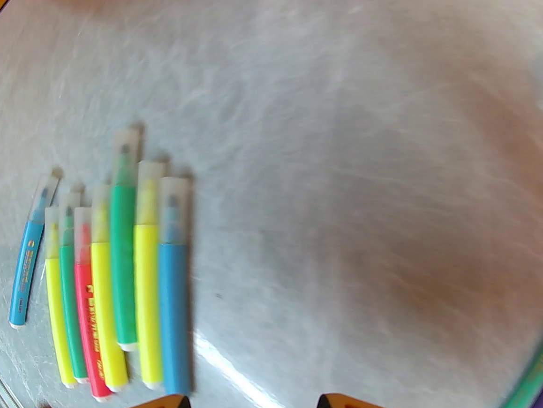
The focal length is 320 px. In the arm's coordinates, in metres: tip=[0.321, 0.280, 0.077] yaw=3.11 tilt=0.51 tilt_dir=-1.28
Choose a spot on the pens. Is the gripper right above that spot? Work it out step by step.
Pens: at (124, 276)
Going straight down, the gripper lands at: (274, 335)
Gap right in the image ≈ -0.085 m
Gap up in the image ≈ 0.031 m
Image right, in the arm's axes = (cos(yaw), sin(yaw)) = (cos(3.11), sin(3.11)) = (-1.000, 0.032)
Image up, in the arm's axes = (-sin(yaw), cos(yaw)) = (-0.032, -1.000)
Move = gap right * image right + gap up * image up = -0.085 * (-1.000, 0.032) + 0.031 * (-0.032, -1.000) = (0.084, -0.034) m
Target = tip + move = (0.321, 0.280) + (0.084, -0.034) = (0.405, 0.246) m
Length of the move = sqrt(0.084^2 + (-0.034)^2) = 0.091 m
Lined up (within 0.02 m)? 0.091 >= 0.02, so no
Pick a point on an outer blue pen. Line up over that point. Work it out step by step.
Outer blue pen: at (176, 290)
Going straight down, the gripper lands at: (274, 335)
Gap right in the image ≈ -0.052 m
Gap up in the image ≈ 0.024 m
Image right, in the arm's axes = (cos(yaw), sin(yaw)) = (cos(3.11), sin(3.11)) = (-1.000, 0.032)
Image up, in the arm's axes = (-sin(yaw), cos(yaw)) = (-0.032, -1.000)
Move = gap right * image right + gap up * image up = -0.052 * (-1.000, 0.032) + 0.024 * (-0.032, -1.000) = (0.051, -0.026) m
Target = tip + move = (0.321, 0.280) + (0.051, -0.026) = (0.372, 0.254) m
Length of the move = sqrt(0.051^2 + (-0.026)^2) = 0.057 m
Lined up to begin with (within 0.02 m)? 0.057 >= 0.02, so no
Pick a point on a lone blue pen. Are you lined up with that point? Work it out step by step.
Lone blue pen: at (29, 266)
Going straight down, the gripper lands at: (274, 335)
Gap right in the image ≈ -0.184 m
Gap up in the image ≈ 0.033 m
Image right, in the arm's axes = (cos(yaw), sin(yaw)) = (cos(3.11), sin(3.11)) = (-1.000, 0.032)
Image up, in the arm's axes = (-sin(yaw), cos(yaw)) = (-0.032, -1.000)
Move = gap right * image right + gap up * image up = -0.184 * (-1.000, 0.032) + 0.033 * (-0.032, -1.000) = (0.183, -0.039) m
Target = tip + move = (0.321, 0.280) + (0.183, -0.039) = (0.504, 0.241) m
Length of the move = sqrt(0.183^2 + (-0.039)^2) = 0.187 m
Lined up (within 0.02 m)? 0.187 >= 0.02, so no
